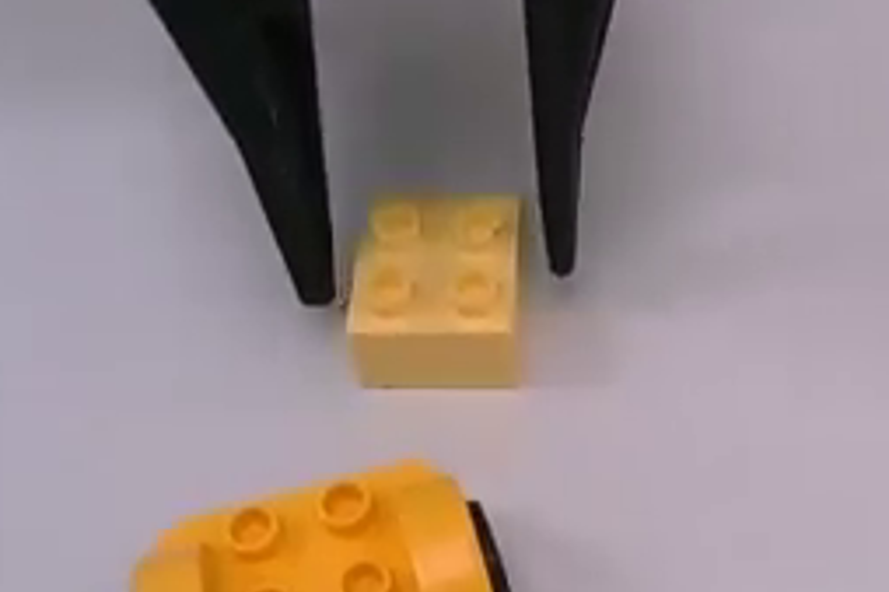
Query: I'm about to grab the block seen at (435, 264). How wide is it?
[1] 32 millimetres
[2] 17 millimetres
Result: 1
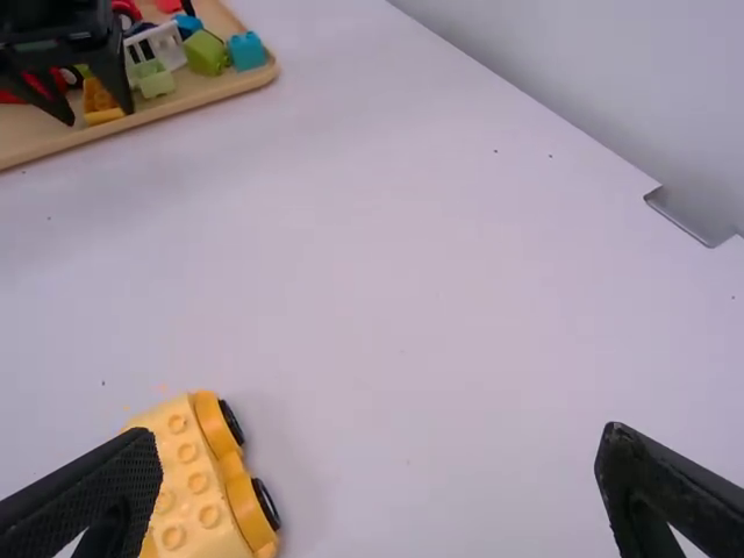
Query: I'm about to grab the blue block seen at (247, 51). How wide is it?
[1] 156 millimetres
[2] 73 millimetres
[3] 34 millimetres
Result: 3
